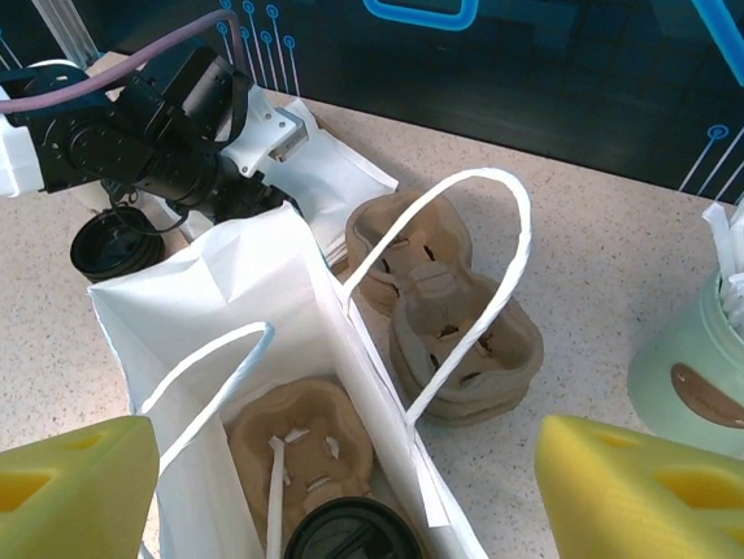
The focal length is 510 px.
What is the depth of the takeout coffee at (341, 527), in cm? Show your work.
Actual size ≈ 7.3 cm
Opposite edges: (296, 527), (409, 527)
Size in pixels = 409 - 296 = 113 px
Depth = focal length × actual size / size in pixels = 510 × 7.3 / 113 = 32.9 cm
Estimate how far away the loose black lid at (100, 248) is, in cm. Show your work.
Actual size ≈ 9.3 cm
Opposite edges: (70, 260), (153, 227)
Size in pixels = √((153 - 70)² + (260 - 227)²) = 89 px
Depth = focal length × actual size / size in pixels = 510 × 9.3 / 89 = 53.3 cm
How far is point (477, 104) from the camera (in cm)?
61.2
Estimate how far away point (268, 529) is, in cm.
39.1
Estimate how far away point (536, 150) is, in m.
0.62
